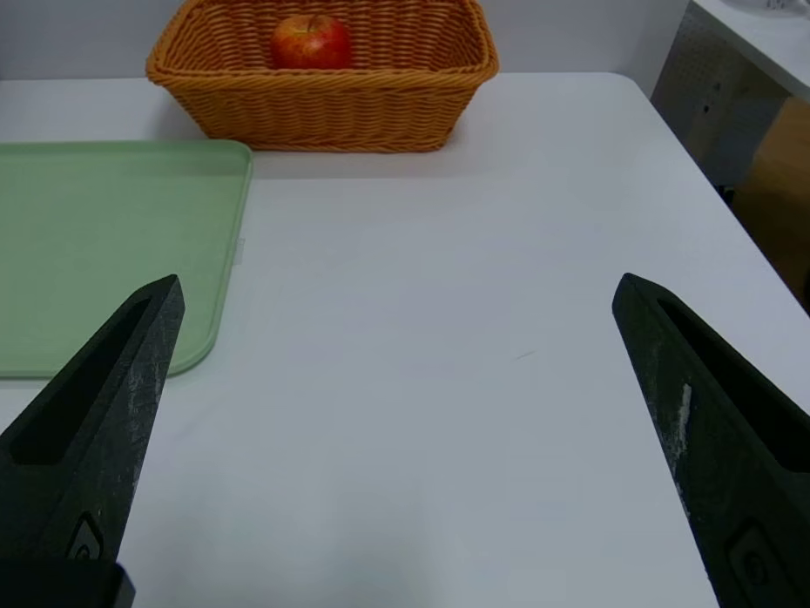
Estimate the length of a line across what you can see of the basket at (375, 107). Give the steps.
Actual size ≈ 27.4 cm
Opposite edges: (148, 76), (493, 76)
Size in the image = 493 - 148 = 345 px
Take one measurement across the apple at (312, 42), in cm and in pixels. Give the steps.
Actual size ≈ 7.5 cm
Opposite edges: (270, 42), (350, 42)
Size in the image = 350 - 270 = 80 px
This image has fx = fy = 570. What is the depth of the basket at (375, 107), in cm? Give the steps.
Distance from the camera = focal length · actual size / size in the image = 570 · 27.4 / 345 = 45.3 cm
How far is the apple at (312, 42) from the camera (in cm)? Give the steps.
Distance from the camera = focal length · actual size / size in the image = 570 · 7.5 / 80 = 53.4 cm
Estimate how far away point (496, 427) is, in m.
0.326
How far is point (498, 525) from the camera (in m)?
0.287
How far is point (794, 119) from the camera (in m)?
1.919
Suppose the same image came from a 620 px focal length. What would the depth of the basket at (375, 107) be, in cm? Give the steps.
Distance from the camera = focal length · actual size / size in the image = 620 · 27.4 / 345 = 49.2 cm
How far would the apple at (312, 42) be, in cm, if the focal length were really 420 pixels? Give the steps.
Distance from the camera = focal length · actual size / size in the image = 420 · 7.5 / 80 = 39.4 cm
